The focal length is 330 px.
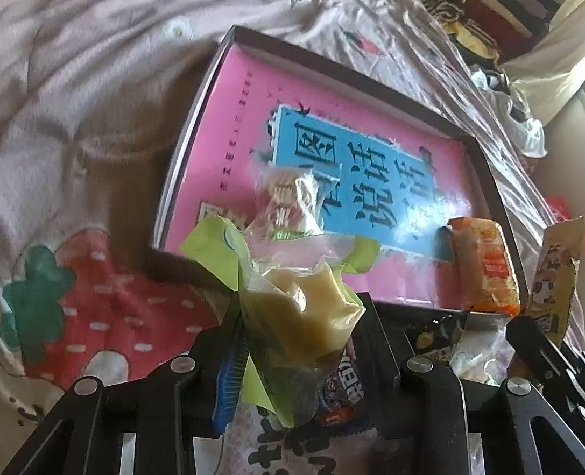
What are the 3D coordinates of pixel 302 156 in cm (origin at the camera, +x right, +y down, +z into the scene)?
(0.7, -6.1, 24.6)

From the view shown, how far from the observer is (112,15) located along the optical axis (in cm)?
21.3

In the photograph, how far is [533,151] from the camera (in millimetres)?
1135

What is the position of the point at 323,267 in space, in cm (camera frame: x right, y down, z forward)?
(0.9, 0.9, 9.8)

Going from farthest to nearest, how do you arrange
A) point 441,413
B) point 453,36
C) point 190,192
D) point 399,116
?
1. point 453,36
2. point 399,116
3. point 190,192
4. point 441,413

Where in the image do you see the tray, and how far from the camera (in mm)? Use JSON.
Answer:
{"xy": [204, 117], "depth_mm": 221}

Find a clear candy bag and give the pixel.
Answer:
(288, 198)

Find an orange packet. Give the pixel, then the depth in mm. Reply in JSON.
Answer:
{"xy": [484, 262], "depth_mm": 238}

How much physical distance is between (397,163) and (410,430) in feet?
0.87

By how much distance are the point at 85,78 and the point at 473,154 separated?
1.304ft

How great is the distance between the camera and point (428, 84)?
0.47 metres

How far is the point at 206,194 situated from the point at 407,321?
14.2 cm

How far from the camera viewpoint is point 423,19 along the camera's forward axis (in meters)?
0.67

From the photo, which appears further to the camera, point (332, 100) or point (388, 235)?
point (332, 100)

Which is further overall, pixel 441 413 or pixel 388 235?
pixel 388 235

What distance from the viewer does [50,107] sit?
0.530 ft

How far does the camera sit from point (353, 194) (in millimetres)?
249

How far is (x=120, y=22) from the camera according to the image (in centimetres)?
21.3

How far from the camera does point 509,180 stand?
1.309ft

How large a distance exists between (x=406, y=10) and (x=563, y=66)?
3.885ft
